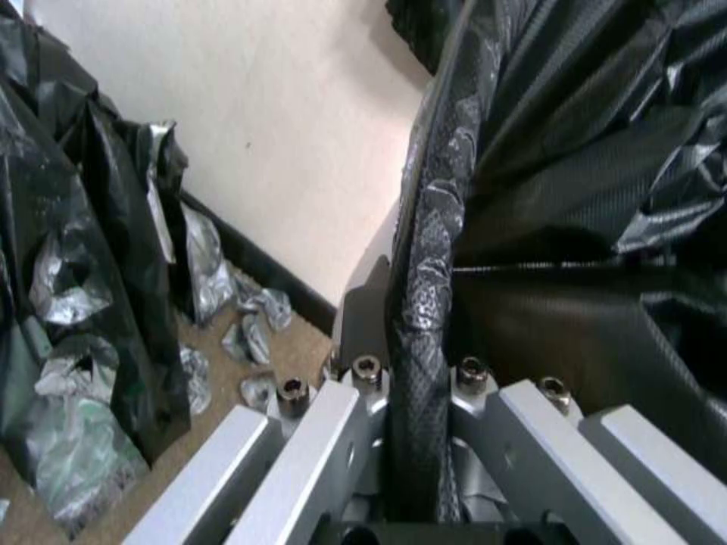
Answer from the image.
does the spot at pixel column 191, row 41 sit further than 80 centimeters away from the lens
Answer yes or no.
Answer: no
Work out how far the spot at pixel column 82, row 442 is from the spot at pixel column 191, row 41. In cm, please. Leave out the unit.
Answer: 34
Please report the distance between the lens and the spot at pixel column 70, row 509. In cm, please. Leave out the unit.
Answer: 30
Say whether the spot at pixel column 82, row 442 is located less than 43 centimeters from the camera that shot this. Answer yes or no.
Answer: yes
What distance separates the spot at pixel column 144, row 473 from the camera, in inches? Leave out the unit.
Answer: 13
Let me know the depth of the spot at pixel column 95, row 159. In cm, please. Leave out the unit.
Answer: 36
